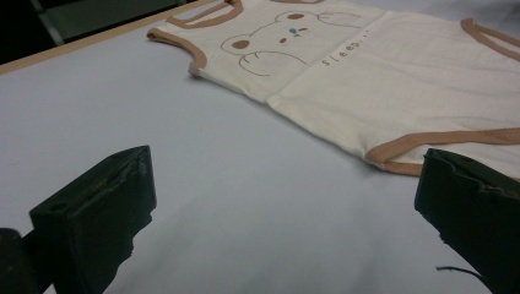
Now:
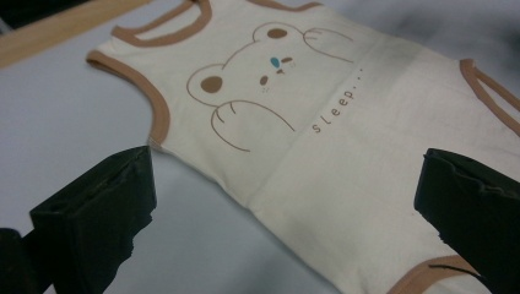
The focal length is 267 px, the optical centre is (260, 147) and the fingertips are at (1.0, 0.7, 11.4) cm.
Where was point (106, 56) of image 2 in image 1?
[161, 31]
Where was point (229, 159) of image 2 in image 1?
[251, 79]
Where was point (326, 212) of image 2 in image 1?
[332, 104]
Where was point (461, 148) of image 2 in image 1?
[460, 70]
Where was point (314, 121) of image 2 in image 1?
[324, 58]
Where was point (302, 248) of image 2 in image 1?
[308, 122]
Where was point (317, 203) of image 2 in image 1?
[323, 100]
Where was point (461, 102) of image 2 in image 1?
[462, 45]
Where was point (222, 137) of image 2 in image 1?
[247, 69]
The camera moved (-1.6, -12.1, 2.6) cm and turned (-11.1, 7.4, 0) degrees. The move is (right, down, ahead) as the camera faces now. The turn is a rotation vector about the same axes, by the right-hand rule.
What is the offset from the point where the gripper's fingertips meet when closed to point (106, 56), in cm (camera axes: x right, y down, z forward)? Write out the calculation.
Same point in image 1: (161, 31)
Lens distortion: small
Corrected for the turn = (161, 31) rotated by (11.1, -7.4, 0) degrees = (105, -48)
Shift in y = -48 - 56 = -104 px
Pixels from centre = -48 - 147 = -195 px
Depth = (focal length * move down - pixels from centre * move ahead) / shift = (267 * (-12.1) - (-195) * 2.6) / (-104) = (-3230.7 - (-507)) / (-104) = -2723.7 / (-104) = 26.2 cm
Right of the camera ≈ -15.3 cm
Down from the camera ≈ -9.0 cm
From the fingertips = (right, down, depth) - fingertips = (-15.3, -9.0, 26.2) - (1.0, 0.7, 11.4) = (-16.3, -9.7, 14.8) cm
Would the fingertips close on that exact spot? no
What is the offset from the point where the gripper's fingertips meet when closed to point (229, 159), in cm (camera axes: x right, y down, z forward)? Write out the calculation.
Same point in image 1: (251, 79)
Lens distortion: small
Corrected for the turn = (251, 79) rotated by (11.1, -7.4, 0) degrees = (214, 19)
Shift in y = 19 - 159 = -140 px
Pixels from centre = 19 - 147 = -128 px
Depth = (focal length * move down - pixels from centre * move ahead) / shift = (267 * (-12.1) - (-128) * 2.6) / (-140) = (-3230.7 - (-332.8)) / (-140) = -2897.9 / (-140) = 20.7 cm
Right of the camera = (x - centre x) * depth / focal length = (229 - 260) * 20.7 / 267 = -2.4 cm
Down from the camera = (y - centre y) * depth / focal length = (159 - 147) * 20.7 / 267 = 0.9 cm
From the fingertips = (right, down, depth) - fingertips = (-2.4, 0.9, 20.7) - (1.0, 0.7, 11.4) = (-3.4, 0.2, 9.3) cm
Would the fingertips close on that exact spot? no
